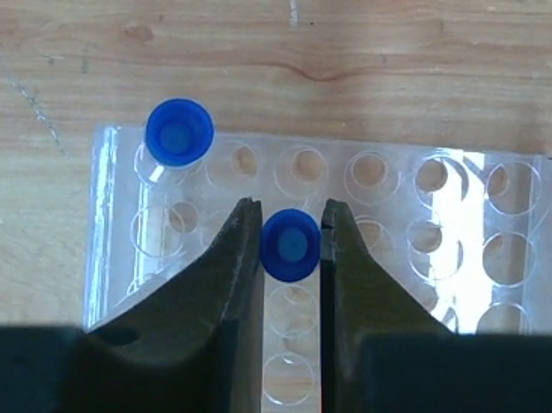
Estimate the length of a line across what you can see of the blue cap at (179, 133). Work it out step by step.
Physical span: about 1.5 cm
Endpoints: (179, 98), (179, 166)
Span in the image = 166 - 98 = 68 px
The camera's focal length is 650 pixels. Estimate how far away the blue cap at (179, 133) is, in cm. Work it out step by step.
Depth = focal length * physical span / span in the image = 650 * 1.5 / 68 = 14.3 cm
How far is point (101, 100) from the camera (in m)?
0.21
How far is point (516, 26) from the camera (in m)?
0.20
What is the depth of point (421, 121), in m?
0.21
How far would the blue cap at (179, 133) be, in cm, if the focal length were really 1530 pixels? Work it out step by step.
Depth = focal length * physical span / span in the image = 1530 * 1.5 / 68 = 33.8 cm
